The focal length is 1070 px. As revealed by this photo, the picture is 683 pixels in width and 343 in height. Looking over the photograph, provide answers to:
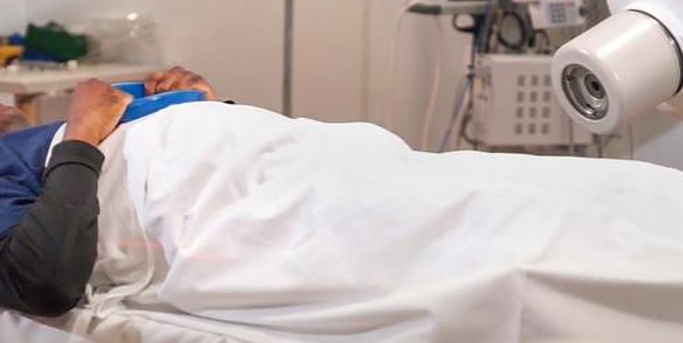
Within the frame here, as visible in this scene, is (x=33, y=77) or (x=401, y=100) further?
(x=401, y=100)

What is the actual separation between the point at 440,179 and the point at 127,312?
1.39 ft

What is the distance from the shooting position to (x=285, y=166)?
1.43m

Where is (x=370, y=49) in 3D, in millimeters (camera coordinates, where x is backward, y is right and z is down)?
(-2910, 79, -333)

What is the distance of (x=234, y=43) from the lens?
2.76 metres

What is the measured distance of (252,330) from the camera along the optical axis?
1282mm

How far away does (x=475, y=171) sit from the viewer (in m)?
1.40

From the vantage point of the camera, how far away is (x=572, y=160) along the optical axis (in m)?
1.44

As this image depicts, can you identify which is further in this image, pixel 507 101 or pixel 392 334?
pixel 507 101

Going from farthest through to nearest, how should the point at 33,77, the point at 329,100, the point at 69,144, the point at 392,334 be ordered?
1. the point at 329,100
2. the point at 33,77
3. the point at 69,144
4. the point at 392,334

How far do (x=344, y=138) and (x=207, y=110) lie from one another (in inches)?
7.9

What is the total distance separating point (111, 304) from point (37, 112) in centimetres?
102

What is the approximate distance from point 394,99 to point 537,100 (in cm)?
46

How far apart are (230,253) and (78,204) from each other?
0.21m

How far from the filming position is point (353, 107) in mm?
2860

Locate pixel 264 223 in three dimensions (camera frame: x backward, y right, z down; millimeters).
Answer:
(-1317, -94, 64)

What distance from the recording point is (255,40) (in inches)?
111

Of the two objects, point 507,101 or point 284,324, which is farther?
point 507,101

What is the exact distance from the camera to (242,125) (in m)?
1.51

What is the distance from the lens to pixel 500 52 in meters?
2.79

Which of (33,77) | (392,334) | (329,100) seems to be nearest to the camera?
(392,334)

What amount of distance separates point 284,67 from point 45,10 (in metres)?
0.64

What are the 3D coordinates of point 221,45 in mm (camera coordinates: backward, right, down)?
(-2743, -308, -323)
